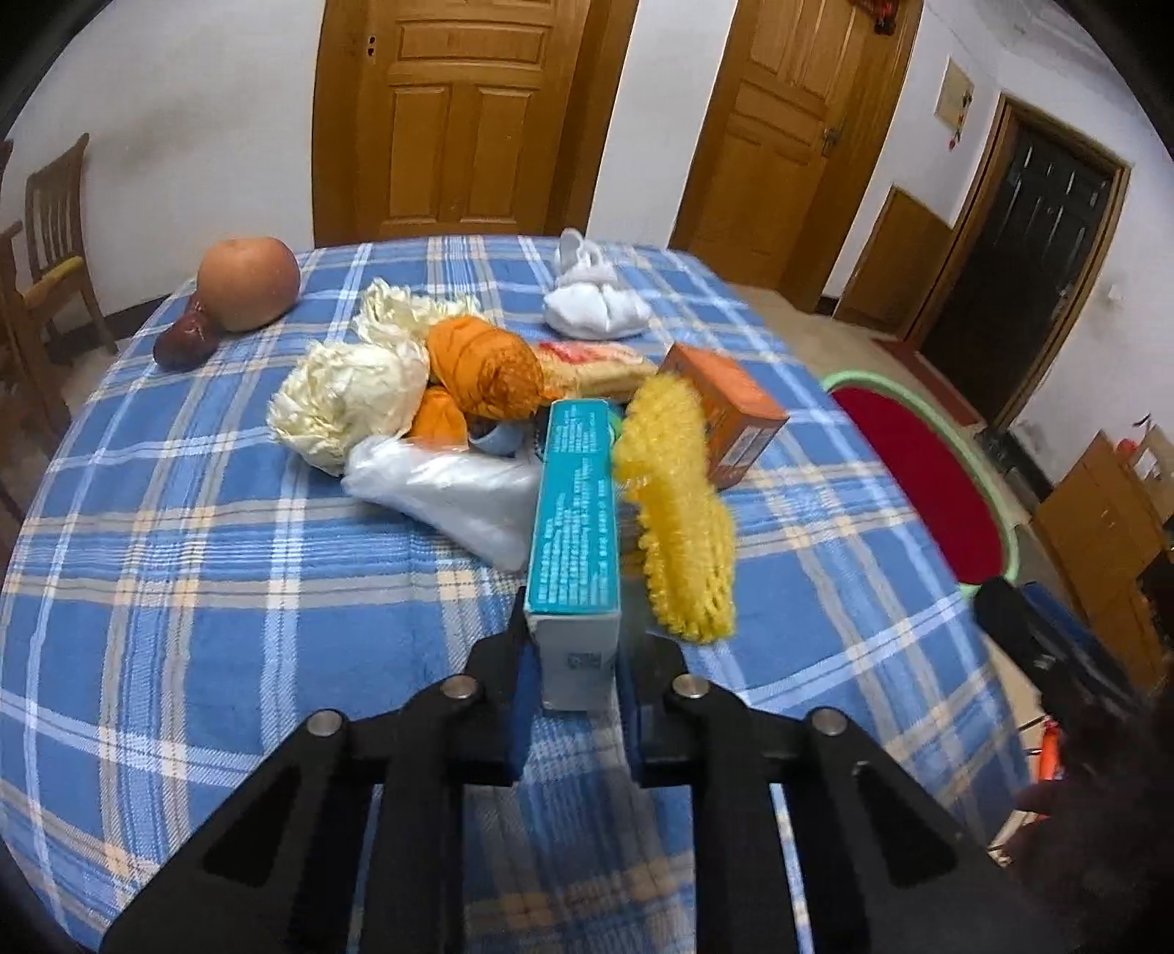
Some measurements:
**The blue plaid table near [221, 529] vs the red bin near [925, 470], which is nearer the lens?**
The blue plaid table

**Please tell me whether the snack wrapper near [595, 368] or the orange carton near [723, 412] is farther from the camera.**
The snack wrapper

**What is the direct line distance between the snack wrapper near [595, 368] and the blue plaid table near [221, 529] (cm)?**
Roughly 17.8 cm

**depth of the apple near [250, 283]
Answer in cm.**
Roughly 20.3 cm

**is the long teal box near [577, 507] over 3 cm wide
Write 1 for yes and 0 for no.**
0

